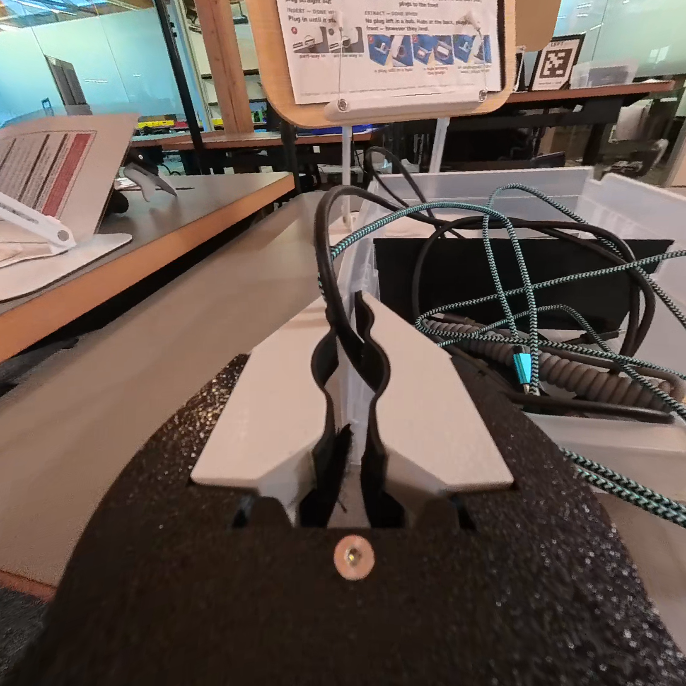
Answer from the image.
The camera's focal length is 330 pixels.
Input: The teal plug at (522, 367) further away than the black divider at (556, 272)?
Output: no
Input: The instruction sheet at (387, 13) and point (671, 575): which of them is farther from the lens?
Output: the instruction sheet at (387, 13)
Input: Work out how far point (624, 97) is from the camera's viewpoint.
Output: 51.6 inches
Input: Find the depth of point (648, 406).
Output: 5.5 inches
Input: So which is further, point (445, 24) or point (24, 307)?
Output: point (445, 24)
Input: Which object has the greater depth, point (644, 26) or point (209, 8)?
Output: point (644, 26)
